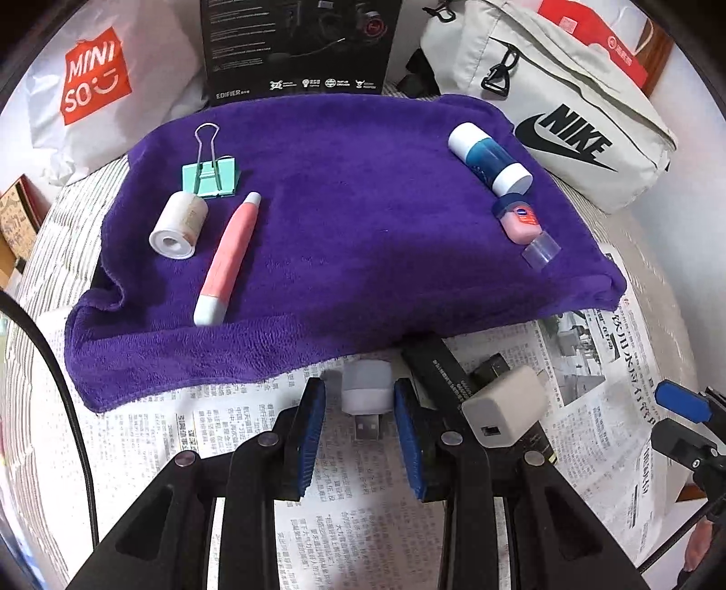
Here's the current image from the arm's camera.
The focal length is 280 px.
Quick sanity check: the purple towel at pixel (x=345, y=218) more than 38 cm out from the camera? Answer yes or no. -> no
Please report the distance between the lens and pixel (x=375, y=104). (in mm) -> 194 mm
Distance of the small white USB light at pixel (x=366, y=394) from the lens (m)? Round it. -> 0.11 m
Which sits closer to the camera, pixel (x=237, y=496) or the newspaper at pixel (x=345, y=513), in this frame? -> pixel (x=237, y=496)
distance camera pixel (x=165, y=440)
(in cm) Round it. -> 11 cm
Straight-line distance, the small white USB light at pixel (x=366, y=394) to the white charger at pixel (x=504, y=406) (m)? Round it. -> 0.06 m
